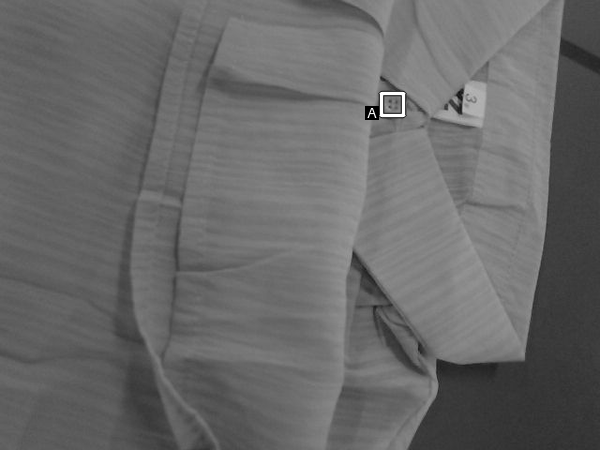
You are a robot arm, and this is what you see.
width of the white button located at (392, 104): 1.2 cm
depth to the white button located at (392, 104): 19.5 cm
